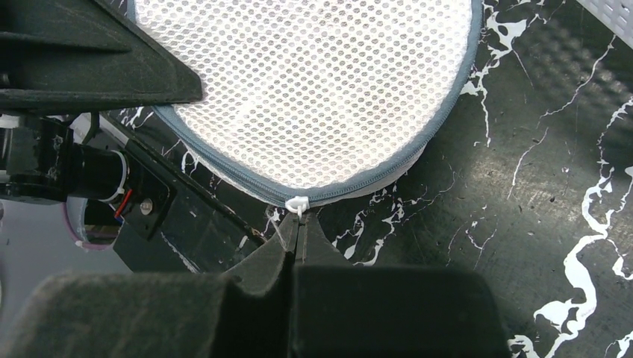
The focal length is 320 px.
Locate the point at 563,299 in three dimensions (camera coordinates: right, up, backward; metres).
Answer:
(0.152, -0.072, -0.197)

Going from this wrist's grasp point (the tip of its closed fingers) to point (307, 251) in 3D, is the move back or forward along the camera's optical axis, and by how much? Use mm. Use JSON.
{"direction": "back", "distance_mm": 55}

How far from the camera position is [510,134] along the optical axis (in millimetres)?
224

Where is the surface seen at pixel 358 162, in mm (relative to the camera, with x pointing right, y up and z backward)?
(19, 9, -145)

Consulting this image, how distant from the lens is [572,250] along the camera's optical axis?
199 millimetres

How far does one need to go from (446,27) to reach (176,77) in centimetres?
12.4

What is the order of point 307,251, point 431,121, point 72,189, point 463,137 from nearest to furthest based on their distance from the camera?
1. point 307,251
2. point 431,121
3. point 463,137
4. point 72,189

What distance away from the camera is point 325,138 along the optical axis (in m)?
0.15

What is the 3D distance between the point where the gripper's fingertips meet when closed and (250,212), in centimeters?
17.6

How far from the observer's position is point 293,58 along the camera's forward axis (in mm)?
147

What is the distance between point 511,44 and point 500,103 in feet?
0.15

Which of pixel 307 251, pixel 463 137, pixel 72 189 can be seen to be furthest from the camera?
pixel 72 189

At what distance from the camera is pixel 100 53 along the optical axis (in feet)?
0.46

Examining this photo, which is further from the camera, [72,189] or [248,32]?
[72,189]

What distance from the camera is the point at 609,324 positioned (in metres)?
0.19

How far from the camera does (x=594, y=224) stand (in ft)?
0.64

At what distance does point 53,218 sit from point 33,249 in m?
0.07

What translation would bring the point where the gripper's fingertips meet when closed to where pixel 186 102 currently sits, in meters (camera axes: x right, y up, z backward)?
(-0.055, 0.056, -0.005)

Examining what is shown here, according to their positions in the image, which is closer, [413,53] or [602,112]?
[413,53]

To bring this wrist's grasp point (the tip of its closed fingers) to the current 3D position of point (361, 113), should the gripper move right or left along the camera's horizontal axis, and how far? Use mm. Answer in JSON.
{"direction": "right", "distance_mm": 28}

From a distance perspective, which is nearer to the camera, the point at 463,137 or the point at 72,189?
the point at 463,137

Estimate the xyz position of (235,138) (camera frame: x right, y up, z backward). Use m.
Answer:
(-0.039, 0.021, -0.153)

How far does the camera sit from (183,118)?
0.16 meters

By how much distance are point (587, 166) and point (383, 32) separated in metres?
0.16

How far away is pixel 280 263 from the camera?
8.5 centimetres

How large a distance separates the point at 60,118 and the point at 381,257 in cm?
34.5

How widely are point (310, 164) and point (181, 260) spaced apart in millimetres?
262
